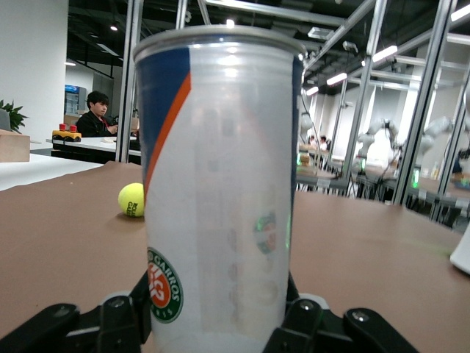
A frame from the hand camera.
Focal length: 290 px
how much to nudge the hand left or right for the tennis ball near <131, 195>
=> 7.9 in to the left
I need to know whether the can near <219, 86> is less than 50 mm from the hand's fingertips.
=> no
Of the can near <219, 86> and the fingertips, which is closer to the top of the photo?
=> the can near <219, 86>
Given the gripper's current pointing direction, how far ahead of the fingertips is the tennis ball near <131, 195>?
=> 15.6 in
